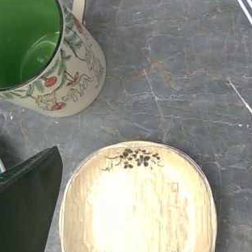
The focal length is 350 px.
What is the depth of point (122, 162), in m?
0.351
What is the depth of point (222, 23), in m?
0.370
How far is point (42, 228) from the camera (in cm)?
12.5
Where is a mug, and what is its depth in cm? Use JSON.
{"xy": [23, 41], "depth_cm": 36.1}
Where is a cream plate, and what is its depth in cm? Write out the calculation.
Location: (138, 219)
Edge pixels: (59, 223), (216, 223)
Size in the image = 216 - 59 = 157 px
True size ~ 15.1 cm
Depth = focal length * true size / size in the image = 350 * 15.1 / 157 = 33.7 cm
